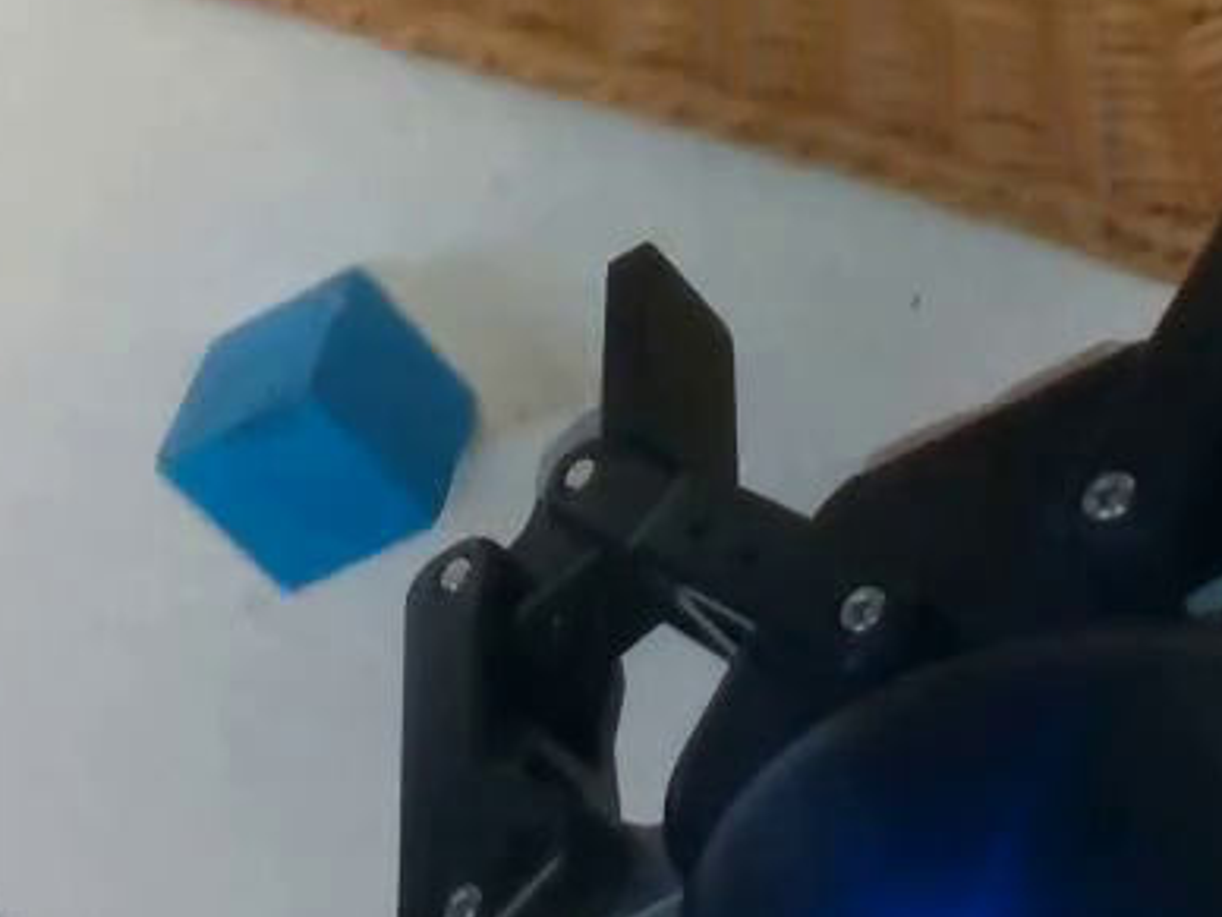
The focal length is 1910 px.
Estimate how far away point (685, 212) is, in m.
0.454
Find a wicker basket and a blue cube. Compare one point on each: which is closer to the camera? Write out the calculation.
Wicker basket: pixel (1003, 4), depth ≈ 39.2 cm
Blue cube: pixel (325, 423), depth ≈ 43.8 cm
Compare the depths: 39.2 < 43.8
Closer: wicker basket
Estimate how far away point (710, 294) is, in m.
0.468
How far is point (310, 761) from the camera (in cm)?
59.1
